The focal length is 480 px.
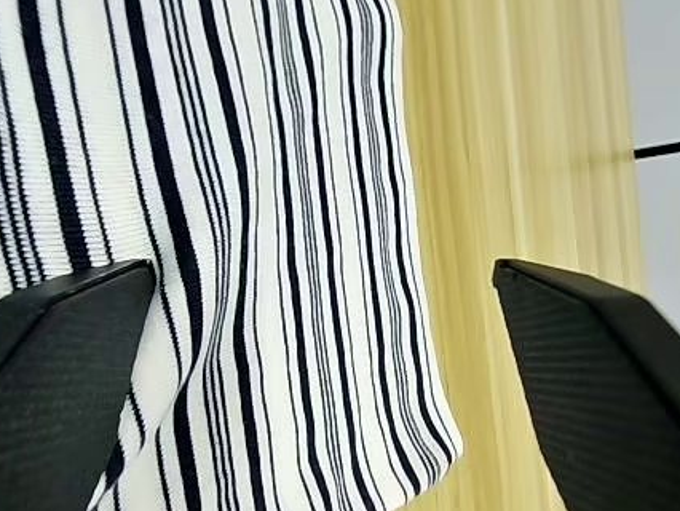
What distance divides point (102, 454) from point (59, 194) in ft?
0.156

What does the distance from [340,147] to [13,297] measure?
0.115m

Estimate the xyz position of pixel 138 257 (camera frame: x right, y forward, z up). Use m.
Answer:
(-0.043, 0.102, 0.000)

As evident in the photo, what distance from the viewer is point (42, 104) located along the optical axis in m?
0.089

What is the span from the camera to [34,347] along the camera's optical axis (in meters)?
0.064

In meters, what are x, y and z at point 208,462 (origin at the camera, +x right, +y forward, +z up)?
(-0.031, 0.113, -0.048)

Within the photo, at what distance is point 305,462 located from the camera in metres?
0.140

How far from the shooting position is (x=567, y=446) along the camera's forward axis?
77mm

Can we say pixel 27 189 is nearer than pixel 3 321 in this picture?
No

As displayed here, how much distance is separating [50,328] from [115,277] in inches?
0.93

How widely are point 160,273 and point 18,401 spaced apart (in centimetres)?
4.8

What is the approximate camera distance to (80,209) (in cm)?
9.3

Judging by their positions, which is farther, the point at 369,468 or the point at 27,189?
the point at 369,468

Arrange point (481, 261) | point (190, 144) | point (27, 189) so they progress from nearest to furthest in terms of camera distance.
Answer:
point (27, 189), point (190, 144), point (481, 261)

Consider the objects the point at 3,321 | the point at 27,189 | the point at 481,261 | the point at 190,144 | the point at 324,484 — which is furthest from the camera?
the point at 481,261

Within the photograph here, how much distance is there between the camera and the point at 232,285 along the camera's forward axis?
0.120 metres

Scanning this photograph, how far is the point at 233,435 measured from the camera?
120 millimetres

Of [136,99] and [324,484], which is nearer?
[136,99]

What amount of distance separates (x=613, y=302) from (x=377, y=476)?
0.405 feet

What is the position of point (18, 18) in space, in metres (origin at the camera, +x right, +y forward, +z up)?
(-0.059, 0.087, 0.043)

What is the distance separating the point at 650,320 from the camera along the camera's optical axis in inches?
2.55

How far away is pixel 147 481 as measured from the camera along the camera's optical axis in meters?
0.101

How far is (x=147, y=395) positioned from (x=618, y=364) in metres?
0.087
